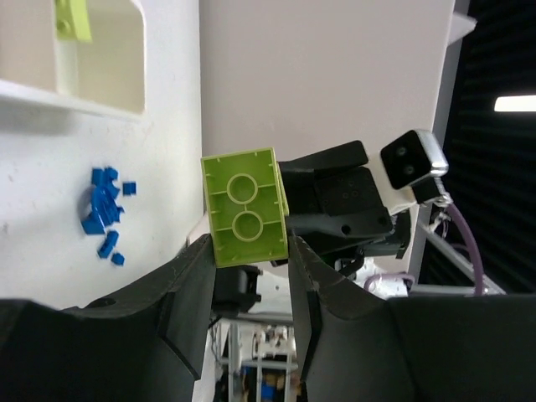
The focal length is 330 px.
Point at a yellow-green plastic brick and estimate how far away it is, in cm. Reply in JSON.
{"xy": [244, 192], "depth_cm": 14.2}
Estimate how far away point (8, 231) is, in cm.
22.4
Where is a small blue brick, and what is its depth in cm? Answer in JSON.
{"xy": [118, 259], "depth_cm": 37.1}
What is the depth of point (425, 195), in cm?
27.3
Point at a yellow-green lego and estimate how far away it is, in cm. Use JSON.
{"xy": [73, 27], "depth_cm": 22.5}
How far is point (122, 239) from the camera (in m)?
0.39
